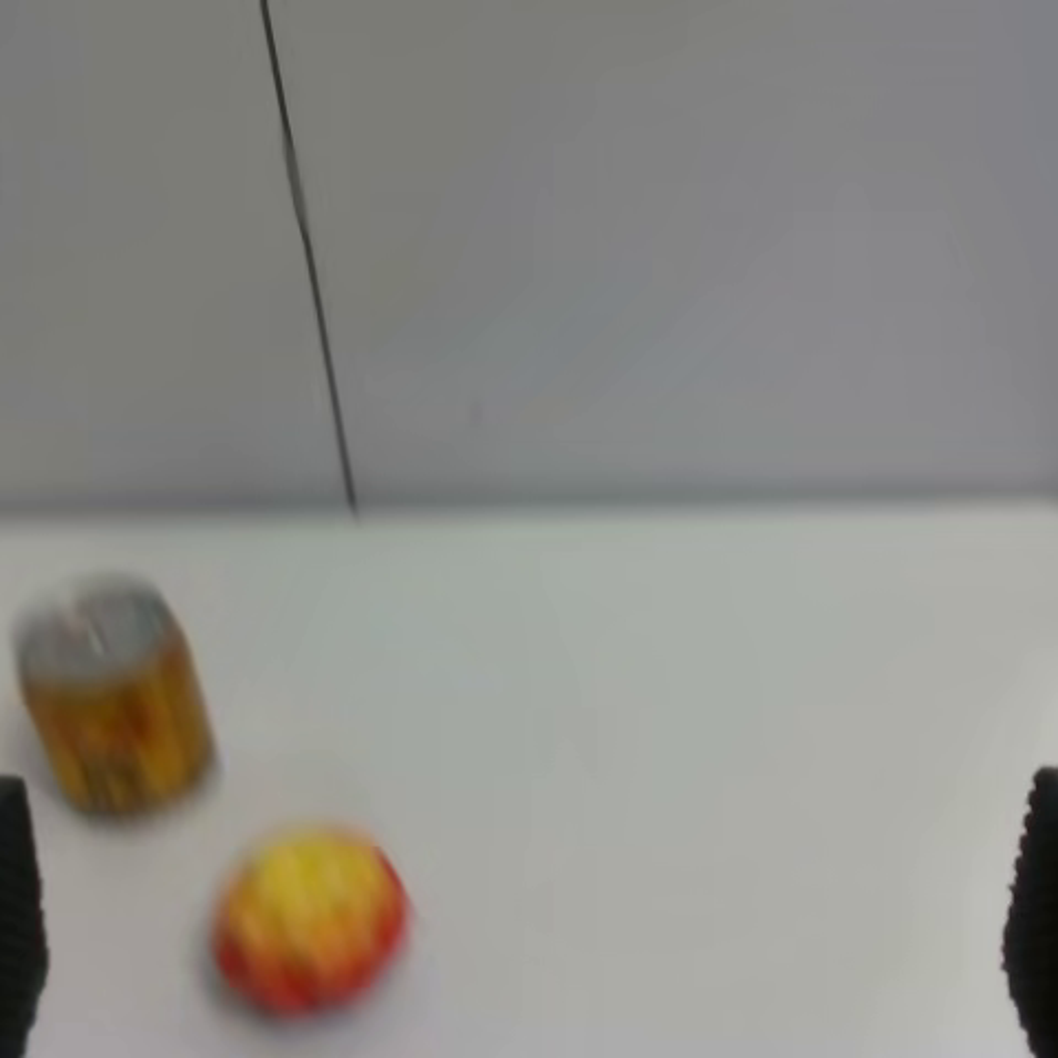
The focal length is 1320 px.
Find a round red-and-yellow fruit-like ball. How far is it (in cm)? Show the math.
Pixel: (314, 913)
Endpoints: (241, 871), (379, 970)
Apparent size = √((379 − 241)² + (970 − 871)²) = 170 px
Real size ≈ 5.3 cm
Distance = focal length × real size / apparent size = 1320 × 5.3 / 170 = 41.2 cm
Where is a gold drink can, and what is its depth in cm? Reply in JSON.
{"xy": [106, 677], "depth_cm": 45.4}
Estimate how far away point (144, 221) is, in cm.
56.8
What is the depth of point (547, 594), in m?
0.59
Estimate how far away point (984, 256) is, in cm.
55.4
